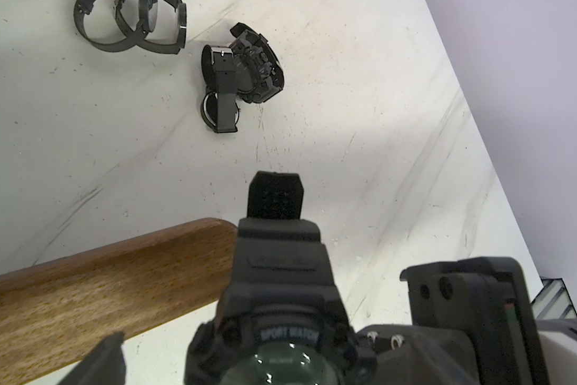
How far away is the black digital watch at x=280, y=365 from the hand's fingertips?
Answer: 0.4 centimetres
